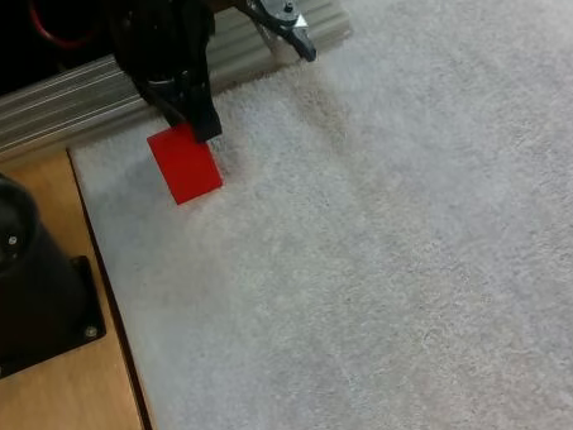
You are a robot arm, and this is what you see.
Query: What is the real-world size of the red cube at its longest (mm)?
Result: 56 millimeters.
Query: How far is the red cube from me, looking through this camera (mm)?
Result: 565 millimeters.
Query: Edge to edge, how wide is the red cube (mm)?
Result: 39 millimeters.
